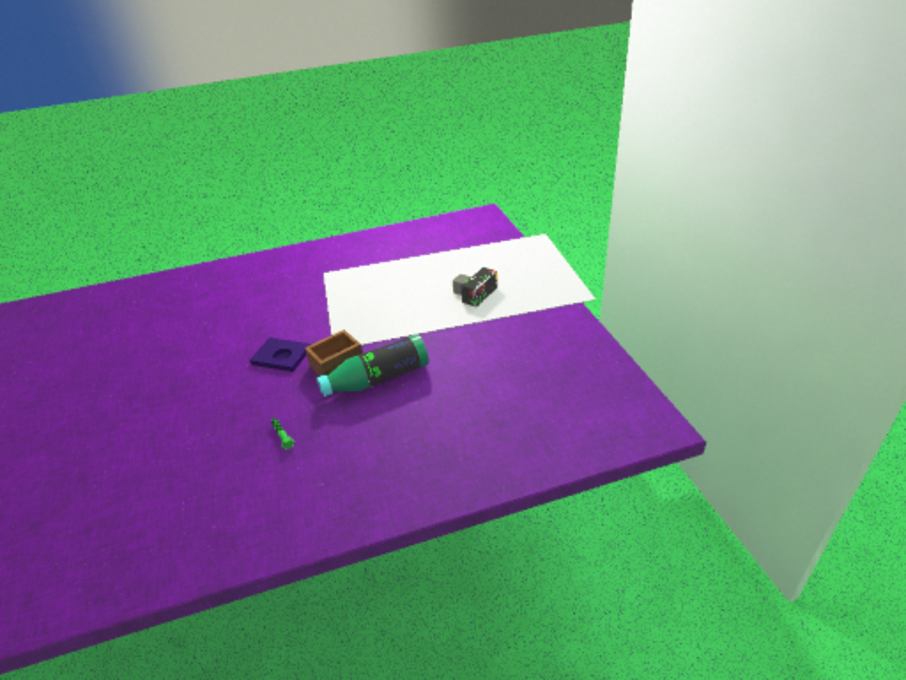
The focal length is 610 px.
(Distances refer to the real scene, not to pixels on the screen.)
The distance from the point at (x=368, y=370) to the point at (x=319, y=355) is 12.3 centimetres.
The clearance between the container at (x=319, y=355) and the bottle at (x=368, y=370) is 1.8 centimetres.
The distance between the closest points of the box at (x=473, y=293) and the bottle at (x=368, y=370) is 15.8 centimetres.
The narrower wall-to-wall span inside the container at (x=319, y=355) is 4.2 centimetres.
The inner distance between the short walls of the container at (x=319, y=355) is 6.2 centimetres.
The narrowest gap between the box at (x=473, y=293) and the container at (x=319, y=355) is 22.2 centimetres.
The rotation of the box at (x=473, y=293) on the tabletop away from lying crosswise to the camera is 55 deg.
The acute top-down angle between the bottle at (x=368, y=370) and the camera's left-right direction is 27 deg.
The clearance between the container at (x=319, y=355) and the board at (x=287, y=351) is 2.0 centimetres.
